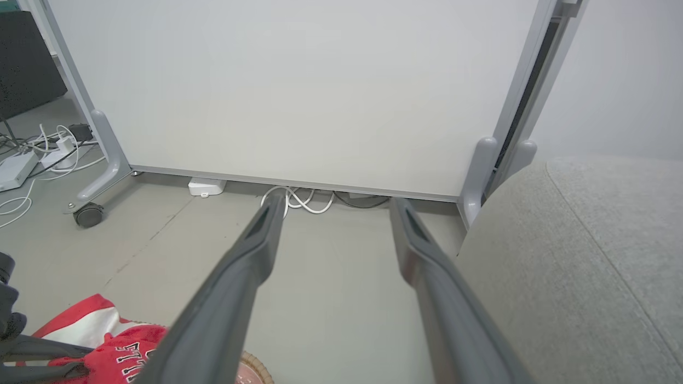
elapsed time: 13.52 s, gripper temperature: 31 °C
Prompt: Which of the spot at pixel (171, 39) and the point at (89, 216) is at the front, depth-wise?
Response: the spot at pixel (171, 39)

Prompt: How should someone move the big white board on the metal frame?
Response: Roll it slowly, avoiding the cables.

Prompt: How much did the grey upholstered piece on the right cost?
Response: Can't tell from the photo.

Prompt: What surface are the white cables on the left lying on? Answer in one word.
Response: Floor

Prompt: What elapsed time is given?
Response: The elapsed time is 13.52 s.

